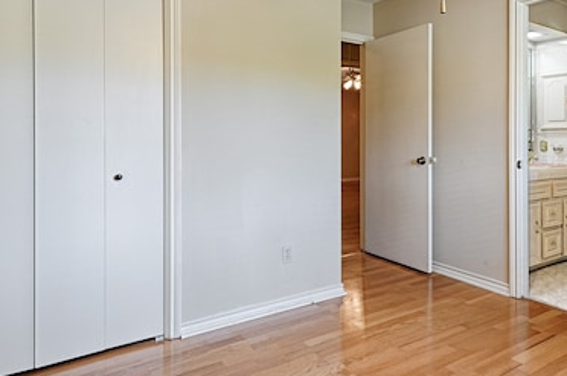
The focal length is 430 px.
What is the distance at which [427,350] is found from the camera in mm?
2357

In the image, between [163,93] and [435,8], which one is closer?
[163,93]

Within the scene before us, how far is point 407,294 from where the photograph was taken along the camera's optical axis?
316 cm

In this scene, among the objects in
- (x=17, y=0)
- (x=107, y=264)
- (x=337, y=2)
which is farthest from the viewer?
(x=337, y=2)

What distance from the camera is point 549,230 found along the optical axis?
360cm

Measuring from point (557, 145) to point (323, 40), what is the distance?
2953 mm

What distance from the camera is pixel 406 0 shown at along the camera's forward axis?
3684 millimetres

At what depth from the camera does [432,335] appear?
8.28 feet

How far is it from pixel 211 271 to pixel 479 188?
2074mm

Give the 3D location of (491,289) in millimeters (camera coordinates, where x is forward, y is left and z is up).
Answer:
(3178, -1554, -744)

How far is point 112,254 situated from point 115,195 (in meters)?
0.31

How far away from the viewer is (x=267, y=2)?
2654mm

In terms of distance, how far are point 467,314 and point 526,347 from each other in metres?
0.47

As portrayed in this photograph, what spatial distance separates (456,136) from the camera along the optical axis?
336cm

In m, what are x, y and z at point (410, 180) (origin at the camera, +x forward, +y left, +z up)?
(3.59, -1.09, 0.08)

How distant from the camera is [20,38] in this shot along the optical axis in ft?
6.75

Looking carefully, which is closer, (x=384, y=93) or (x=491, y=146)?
(x=491, y=146)

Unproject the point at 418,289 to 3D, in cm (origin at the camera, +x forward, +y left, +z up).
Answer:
(324, -102, -75)

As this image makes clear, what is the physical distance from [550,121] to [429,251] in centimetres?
217

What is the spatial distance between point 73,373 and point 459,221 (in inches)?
109

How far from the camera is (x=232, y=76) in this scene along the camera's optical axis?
2.59 meters

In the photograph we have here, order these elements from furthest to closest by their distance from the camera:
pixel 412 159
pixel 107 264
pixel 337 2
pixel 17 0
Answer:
pixel 412 159, pixel 337 2, pixel 107 264, pixel 17 0
